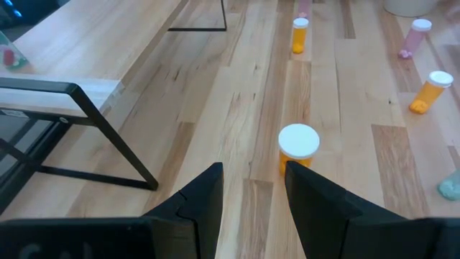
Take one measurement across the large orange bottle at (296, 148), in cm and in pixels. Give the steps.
Real size: about 4.1 cm
Edges: (280, 149), (318, 148)
Size in pixels = sqrt((318 - 280)^2 + (149 - 148)^2) = 38 px
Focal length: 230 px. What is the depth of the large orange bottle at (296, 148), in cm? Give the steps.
Distance = focal length * real size / size in pixels = 230 * 4.1 / 38 = 24.8 cm
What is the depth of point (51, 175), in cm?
34.6
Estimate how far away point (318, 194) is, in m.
0.073
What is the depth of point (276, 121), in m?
0.366
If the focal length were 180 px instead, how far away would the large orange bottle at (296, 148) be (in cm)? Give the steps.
Distance = focal length * real size / size in pixels = 180 * 4.1 / 38 = 19.4 cm
